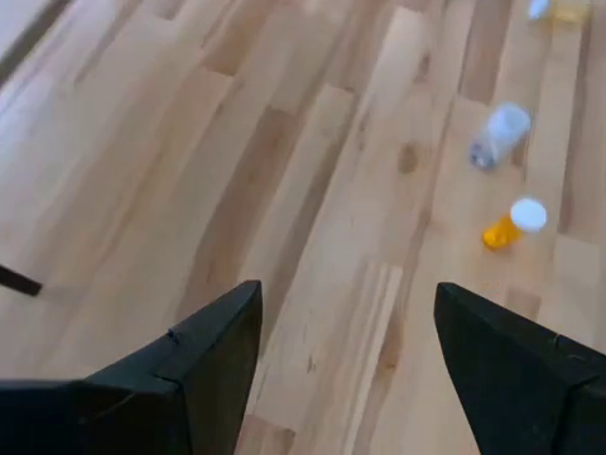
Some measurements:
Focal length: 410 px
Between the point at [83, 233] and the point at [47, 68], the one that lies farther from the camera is the point at [47, 68].
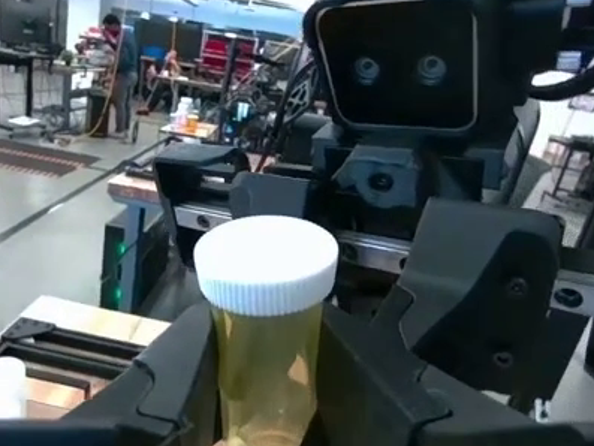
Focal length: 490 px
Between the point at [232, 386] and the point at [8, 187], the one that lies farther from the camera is the point at [8, 187].
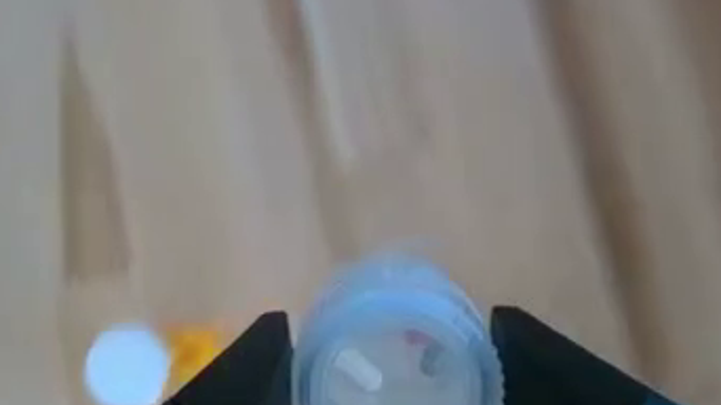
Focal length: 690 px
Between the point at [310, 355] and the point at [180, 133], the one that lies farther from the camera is the point at [180, 133].
